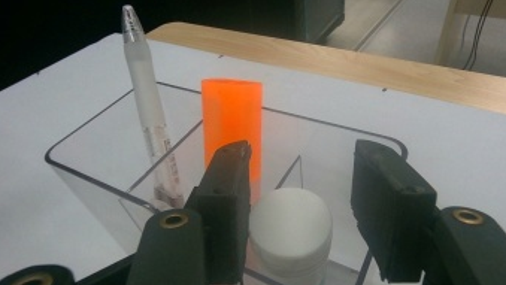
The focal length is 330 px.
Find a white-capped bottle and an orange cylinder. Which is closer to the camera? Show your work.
White-capped bottle: at (291, 230), depth ≈ 8.8 cm
Orange cylinder: at (230, 126), depth ≈ 12.8 cm
Comparison: 8.8 < 12.8
Closer: white-capped bottle
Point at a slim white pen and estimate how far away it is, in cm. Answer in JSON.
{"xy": [145, 88], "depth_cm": 15.1}
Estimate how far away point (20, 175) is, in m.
0.273
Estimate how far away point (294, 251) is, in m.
0.085
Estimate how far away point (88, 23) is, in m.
0.718
